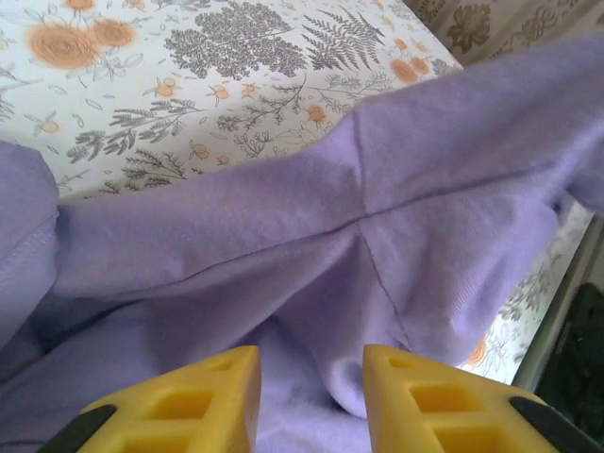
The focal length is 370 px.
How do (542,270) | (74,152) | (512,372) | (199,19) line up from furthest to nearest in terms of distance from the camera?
1. (542,270)
2. (199,19)
3. (512,372)
4. (74,152)

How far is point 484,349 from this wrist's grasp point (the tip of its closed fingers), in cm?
27.8

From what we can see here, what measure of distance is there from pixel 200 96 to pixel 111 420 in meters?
0.294

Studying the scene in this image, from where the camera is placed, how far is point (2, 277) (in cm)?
15.4

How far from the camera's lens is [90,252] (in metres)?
0.182

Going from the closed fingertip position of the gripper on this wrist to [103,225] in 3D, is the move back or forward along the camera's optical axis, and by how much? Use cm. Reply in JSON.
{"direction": "forward", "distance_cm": 9.0}

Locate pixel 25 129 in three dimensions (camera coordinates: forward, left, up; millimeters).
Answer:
(238, 183, 64)

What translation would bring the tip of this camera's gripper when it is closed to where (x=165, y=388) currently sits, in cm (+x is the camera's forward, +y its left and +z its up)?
(-2.3, 2.9, 0.3)

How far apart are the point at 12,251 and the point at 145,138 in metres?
0.137

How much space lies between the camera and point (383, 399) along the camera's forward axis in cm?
7.1

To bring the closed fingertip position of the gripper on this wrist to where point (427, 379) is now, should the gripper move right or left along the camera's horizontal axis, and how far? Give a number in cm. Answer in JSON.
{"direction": "right", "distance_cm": 2.2}

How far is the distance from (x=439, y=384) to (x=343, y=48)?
0.435 meters

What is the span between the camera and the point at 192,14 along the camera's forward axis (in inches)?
13.82

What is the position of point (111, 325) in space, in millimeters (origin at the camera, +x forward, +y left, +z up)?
(188, 100, -51)

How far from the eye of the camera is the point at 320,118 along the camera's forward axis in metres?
0.360

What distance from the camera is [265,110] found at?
335 mm

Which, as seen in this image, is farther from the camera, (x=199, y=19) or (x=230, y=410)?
(x=199, y=19)

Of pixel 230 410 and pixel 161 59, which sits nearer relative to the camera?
pixel 230 410

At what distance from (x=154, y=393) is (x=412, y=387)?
4.9 cm

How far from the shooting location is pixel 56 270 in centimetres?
17.6

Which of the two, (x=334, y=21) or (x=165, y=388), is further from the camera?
(x=334, y=21)

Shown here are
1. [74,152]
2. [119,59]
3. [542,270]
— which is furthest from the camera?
[542,270]

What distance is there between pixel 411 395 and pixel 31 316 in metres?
0.192

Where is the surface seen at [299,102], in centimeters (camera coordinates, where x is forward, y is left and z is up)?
(35.8, 0.5, 12.2)

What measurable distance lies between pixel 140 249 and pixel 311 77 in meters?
0.277

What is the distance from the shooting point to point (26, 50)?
263 mm

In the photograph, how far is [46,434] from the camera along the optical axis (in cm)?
15.9
